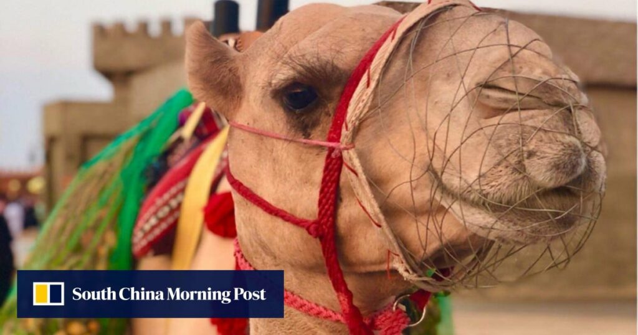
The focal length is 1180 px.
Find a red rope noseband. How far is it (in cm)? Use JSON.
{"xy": [328, 215], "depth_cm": 154.7}
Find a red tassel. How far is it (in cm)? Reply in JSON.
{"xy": [220, 215], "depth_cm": 201.9}
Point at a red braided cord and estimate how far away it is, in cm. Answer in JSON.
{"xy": [320, 311], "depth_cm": 162.7}
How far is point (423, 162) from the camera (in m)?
1.45
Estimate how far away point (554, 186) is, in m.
1.36
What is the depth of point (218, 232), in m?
2.02
